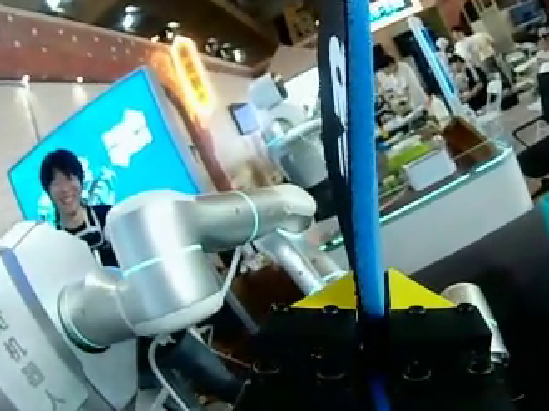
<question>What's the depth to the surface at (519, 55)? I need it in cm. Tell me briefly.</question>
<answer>428 cm.</answer>
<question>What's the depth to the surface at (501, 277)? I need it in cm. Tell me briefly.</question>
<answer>70 cm.</answer>
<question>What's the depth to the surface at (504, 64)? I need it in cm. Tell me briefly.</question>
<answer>419 cm.</answer>
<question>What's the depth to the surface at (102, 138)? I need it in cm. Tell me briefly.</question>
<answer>149 cm.</answer>
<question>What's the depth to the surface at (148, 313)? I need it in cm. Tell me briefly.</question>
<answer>43 cm.</answer>
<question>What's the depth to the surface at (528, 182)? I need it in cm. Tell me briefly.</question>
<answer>194 cm.</answer>
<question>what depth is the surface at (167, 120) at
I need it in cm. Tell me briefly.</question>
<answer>Estimated at 146 cm.</answer>
